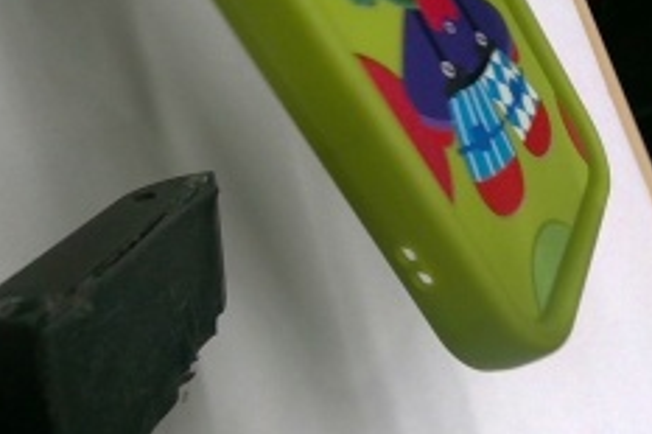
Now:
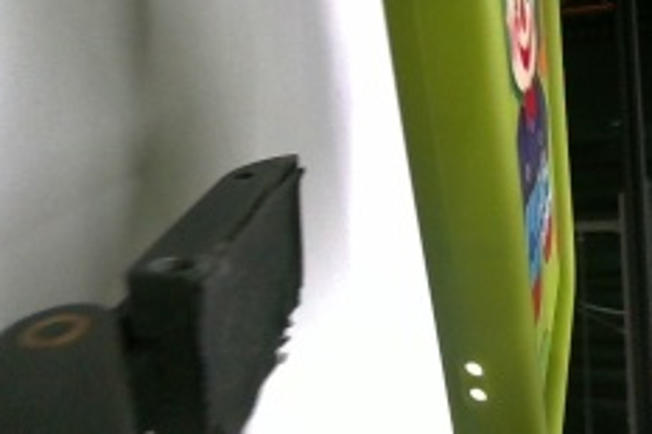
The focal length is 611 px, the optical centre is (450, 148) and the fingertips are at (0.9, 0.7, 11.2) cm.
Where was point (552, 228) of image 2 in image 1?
[550, 124]
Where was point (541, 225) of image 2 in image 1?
[507, 120]
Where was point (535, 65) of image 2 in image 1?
out of view
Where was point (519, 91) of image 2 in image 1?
out of view
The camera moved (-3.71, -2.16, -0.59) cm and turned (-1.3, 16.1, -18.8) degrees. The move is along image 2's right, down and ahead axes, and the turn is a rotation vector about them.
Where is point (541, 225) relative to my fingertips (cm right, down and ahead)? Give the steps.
In image 1: (507, 120)
Lens distortion: small
Corrected for the turn = (507, 120) rotated by (1.3, -16.1, 18.8) degrees = (345, 98)
Disparity in x = 345 - 541 = -196 px
Pixels from centre = 345 - 450 = -105 px
Depth = (focal length * move right - pixels from centre * move ahead) / disparity = (611 * (-3.71) - (-105) * (-0.59)) / (-196) = (-2266.81 - 61.95) / (-196) = -2328.76 / (-196) = 11.9 cm
Right of the camera = (x - centre x) * depth / focal length = (541 - 450) * 11.9 / 611 = 1.8 cm
Down from the camera = (y - centre y) * depth / focal length = (225 - 148) * 11.9 / 611 = 1.5 cm
From the fingertips = (right, down, depth) - fingertips = (1.8, 1.5, 11.9) - (0.9, 0.7, 11.2) = (0.9, 0.8, 0.7) cm
Between the fingers? maybe
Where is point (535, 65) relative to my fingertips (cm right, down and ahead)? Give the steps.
In image 1: out of view, so can't triangulate
Estimated depth ~ 11.5 cm
Right of the camera = (x - centre x) * depth / focal length = (535 - 450) * 11.5 / 611 = 1.6 cm
Down from the camera = (y - centre y) * depth / focal length = (65 - 148) * 11.5 / 611 = -1.6 cm
From the fingertips = (right, down, depth) - fingertips = (1.6, -1.6, 11.5) - (0.9, 0.7, 11.2) = (0.7, -2.3, 0.3) cm
Between the fingers? no
